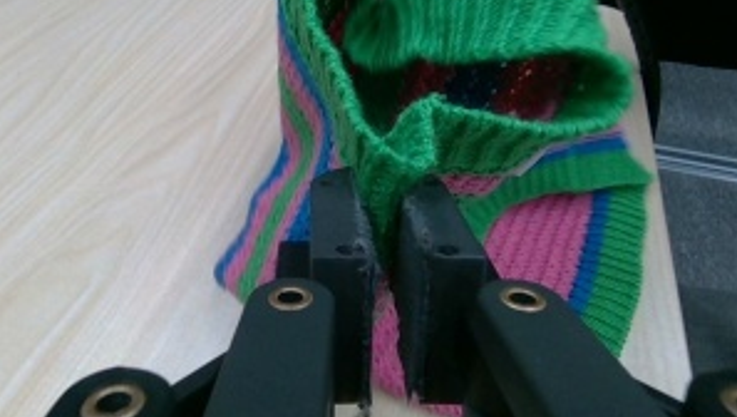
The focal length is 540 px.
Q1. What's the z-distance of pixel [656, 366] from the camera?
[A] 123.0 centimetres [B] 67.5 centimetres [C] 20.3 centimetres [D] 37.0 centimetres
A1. C

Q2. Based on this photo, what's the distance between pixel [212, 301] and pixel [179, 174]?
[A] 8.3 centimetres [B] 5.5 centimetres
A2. A

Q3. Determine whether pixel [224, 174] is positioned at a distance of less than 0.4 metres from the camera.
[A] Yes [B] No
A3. A

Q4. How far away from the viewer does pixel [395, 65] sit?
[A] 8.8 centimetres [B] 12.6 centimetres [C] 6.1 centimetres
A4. B

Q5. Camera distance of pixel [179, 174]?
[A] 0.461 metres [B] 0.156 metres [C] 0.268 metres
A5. C

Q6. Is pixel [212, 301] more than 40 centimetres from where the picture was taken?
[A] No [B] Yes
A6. A

